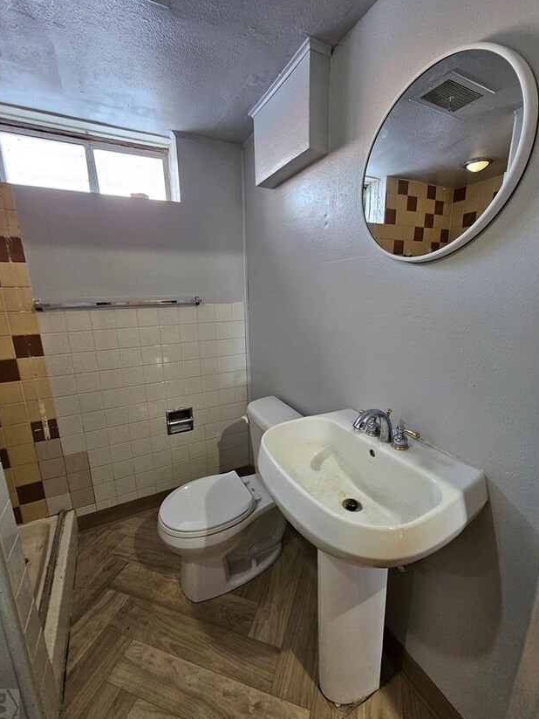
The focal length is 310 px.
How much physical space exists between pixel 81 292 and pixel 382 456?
1.57 m

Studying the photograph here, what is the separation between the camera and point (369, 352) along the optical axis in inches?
42.9

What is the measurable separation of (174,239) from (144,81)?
66 cm

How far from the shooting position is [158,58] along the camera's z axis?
1.12 m

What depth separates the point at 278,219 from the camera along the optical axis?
152 cm

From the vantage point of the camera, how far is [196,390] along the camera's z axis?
1921 millimetres

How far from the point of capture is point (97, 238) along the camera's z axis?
156cm

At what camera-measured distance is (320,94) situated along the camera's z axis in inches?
43.9

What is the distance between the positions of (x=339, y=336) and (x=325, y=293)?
19 cm

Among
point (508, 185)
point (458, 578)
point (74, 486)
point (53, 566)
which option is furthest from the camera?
point (74, 486)

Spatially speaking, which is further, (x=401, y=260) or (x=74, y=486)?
(x=74, y=486)

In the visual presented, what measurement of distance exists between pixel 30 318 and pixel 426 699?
84.6 inches

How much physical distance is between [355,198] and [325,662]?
152 cm

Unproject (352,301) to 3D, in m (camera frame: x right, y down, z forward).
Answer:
(0.31, -0.21, 1.14)

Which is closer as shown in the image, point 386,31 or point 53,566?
point 386,31

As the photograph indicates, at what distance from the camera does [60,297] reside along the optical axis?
1.52m

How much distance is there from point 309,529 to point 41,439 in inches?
60.1

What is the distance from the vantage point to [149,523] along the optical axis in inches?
70.8

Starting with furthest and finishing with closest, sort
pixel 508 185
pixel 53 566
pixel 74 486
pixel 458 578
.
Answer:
pixel 74 486 > pixel 53 566 > pixel 458 578 > pixel 508 185

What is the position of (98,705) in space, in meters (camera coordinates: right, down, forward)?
(-0.56, 1.13, 1.00)

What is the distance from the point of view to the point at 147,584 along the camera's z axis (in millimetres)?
1420

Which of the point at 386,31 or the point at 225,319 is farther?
the point at 225,319

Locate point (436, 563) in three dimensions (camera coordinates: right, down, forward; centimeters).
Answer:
(50, 61, 92)
